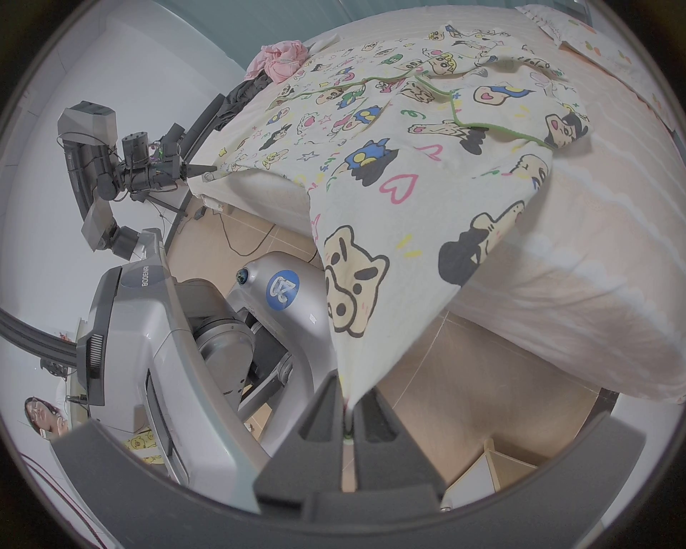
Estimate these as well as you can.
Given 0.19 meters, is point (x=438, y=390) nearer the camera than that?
no
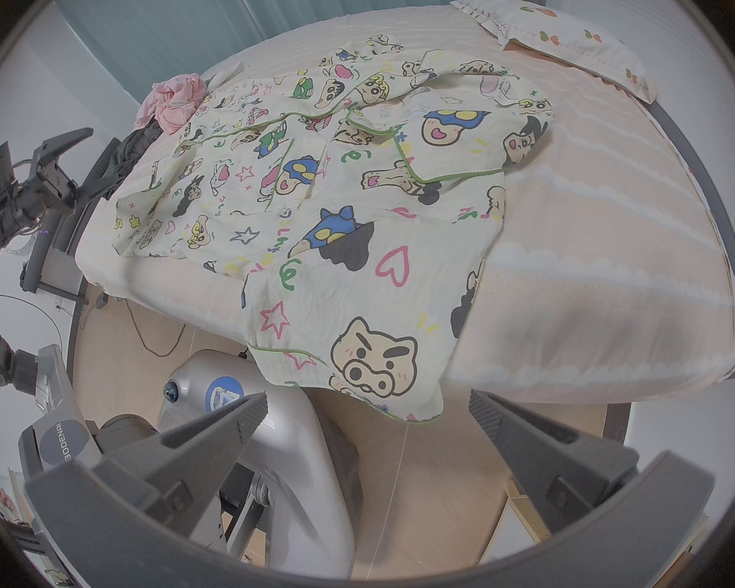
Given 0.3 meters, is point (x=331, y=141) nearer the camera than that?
yes
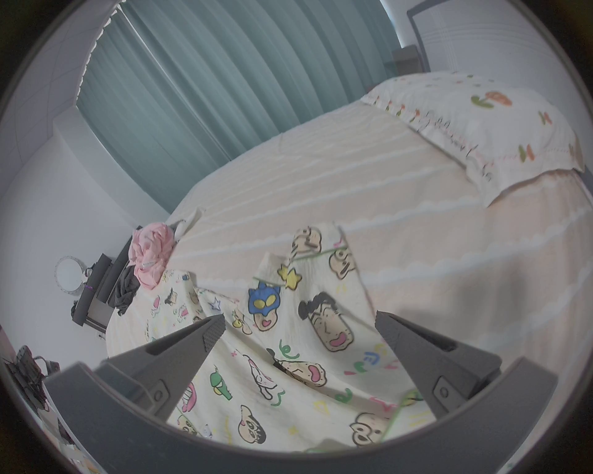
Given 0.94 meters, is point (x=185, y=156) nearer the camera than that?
no
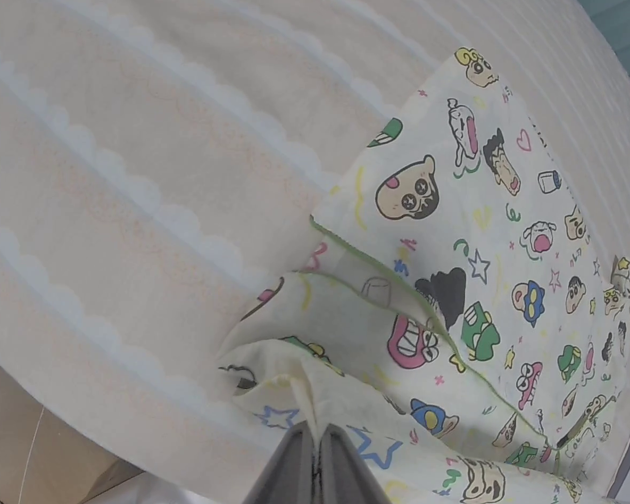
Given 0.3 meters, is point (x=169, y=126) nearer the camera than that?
yes
